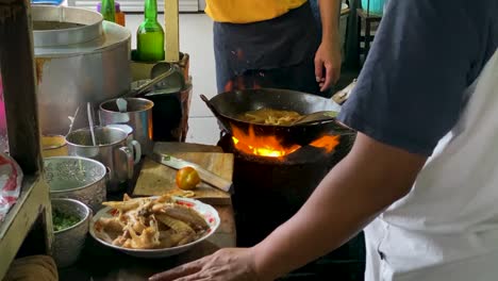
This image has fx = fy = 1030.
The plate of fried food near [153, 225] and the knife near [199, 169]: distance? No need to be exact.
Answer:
0.3 m
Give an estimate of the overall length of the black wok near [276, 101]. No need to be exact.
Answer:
0.4 m
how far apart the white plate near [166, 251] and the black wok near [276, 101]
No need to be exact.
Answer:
0.9 m
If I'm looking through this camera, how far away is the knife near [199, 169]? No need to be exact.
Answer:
2.3 m
